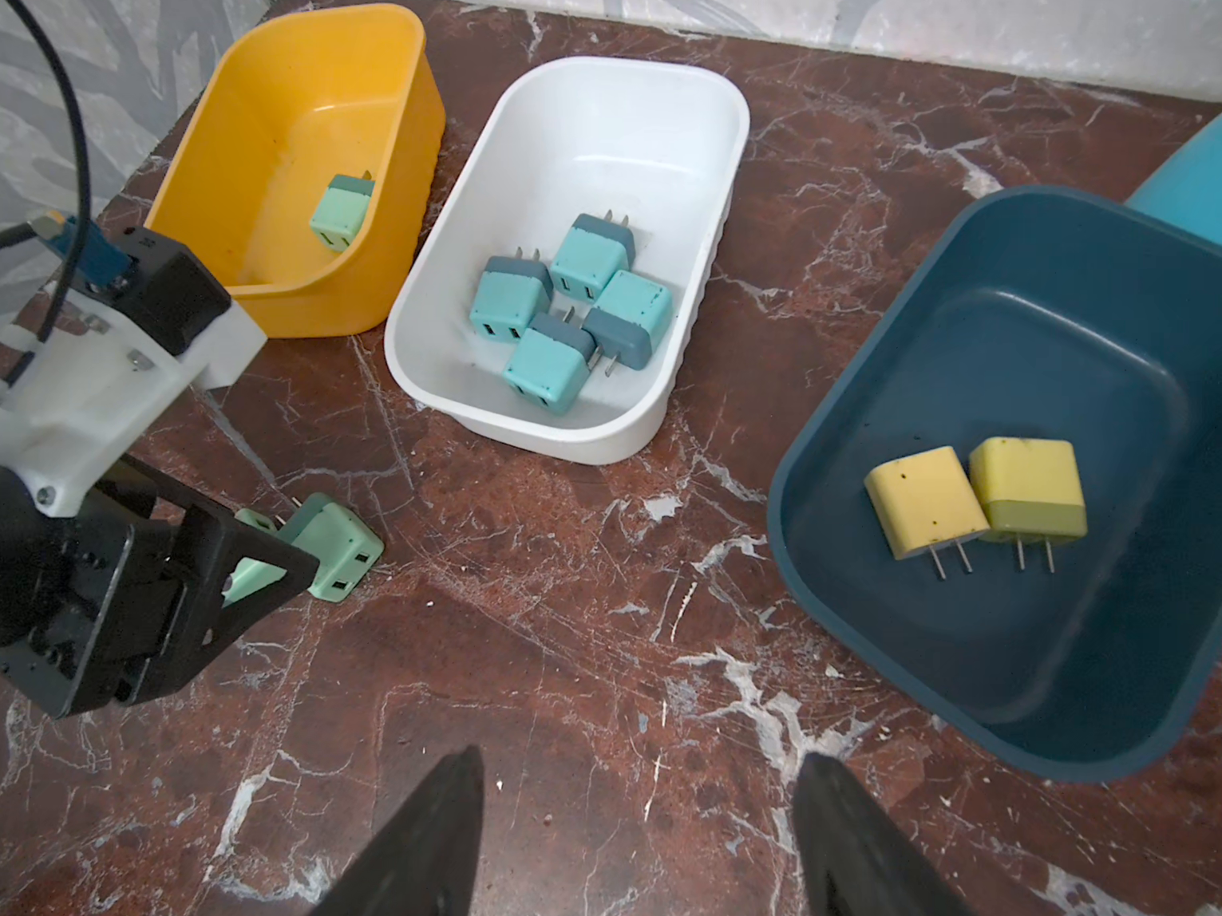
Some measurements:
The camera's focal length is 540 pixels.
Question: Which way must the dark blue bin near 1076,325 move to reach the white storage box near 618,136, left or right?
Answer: left

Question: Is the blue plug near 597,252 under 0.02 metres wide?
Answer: no

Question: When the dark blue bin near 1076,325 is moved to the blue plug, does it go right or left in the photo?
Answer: left

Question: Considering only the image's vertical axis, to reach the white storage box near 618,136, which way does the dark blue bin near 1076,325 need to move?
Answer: up

